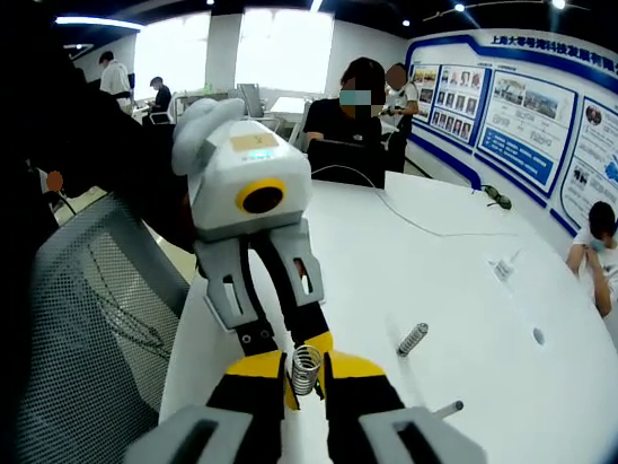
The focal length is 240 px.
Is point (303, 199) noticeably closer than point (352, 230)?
Yes

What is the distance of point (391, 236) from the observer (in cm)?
45.5

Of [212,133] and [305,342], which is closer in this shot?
[212,133]

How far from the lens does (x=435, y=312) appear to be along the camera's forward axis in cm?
30.4

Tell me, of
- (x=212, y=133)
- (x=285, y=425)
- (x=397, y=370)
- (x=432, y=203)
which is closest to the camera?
(x=212, y=133)

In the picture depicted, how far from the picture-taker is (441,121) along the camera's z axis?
9.108 ft

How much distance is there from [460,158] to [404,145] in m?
1.031

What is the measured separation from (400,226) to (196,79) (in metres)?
4.848

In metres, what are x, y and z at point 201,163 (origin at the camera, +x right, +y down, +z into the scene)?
(-0.060, -0.039, 0.120)

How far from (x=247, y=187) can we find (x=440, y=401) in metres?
0.291

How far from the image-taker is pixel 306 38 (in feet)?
10.872

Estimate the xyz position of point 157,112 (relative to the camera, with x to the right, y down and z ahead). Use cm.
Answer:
(-242.0, -195.4, 289.8)

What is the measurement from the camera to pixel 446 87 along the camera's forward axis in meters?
2.535

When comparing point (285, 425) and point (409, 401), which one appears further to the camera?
point (409, 401)

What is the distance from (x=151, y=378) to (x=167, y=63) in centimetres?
528.7

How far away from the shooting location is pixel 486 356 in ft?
0.773

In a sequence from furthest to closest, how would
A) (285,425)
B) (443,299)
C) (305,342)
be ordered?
(443,299) → (285,425) → (305,342)

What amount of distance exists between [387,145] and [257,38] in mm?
3399

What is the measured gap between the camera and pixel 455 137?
254.3 centimetres

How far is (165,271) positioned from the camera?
0.261 meters

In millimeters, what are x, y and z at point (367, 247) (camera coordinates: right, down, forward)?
(103, 28, 414)

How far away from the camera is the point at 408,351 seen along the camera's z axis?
23.6 cm

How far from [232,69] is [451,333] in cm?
488.4
